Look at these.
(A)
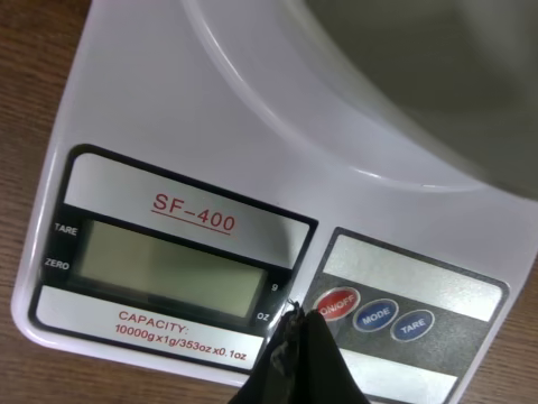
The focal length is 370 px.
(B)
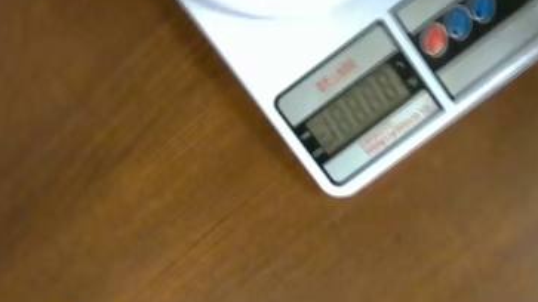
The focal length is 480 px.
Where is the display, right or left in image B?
right
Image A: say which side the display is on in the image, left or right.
left
